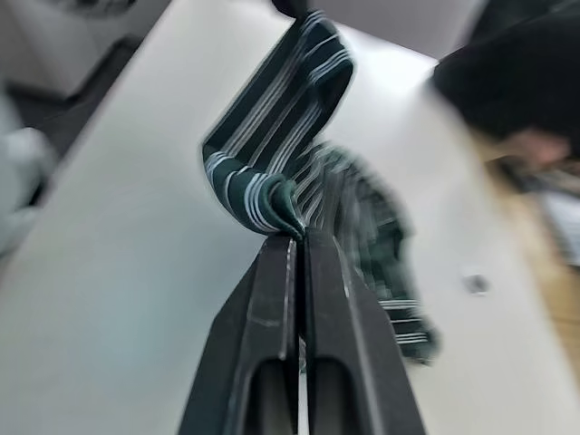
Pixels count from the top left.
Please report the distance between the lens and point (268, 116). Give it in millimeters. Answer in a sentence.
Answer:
Looking through the camera, point (268, 116) is about 156 mm away.
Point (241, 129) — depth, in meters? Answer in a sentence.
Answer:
Relative to the camera, point (241, 129) sits at a depth of 0.152 m.
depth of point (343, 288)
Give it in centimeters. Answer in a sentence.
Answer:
The range from the camera to point (343, 288) is 6.4 cm.
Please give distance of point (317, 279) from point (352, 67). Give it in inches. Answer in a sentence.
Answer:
Going straight from point (317, 279) to point (352, 67) covers 5.6 in.
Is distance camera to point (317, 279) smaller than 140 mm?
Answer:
Yes
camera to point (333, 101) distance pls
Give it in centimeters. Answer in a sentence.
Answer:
The distance from the camera to point (333, 101) is 15.9 cm.
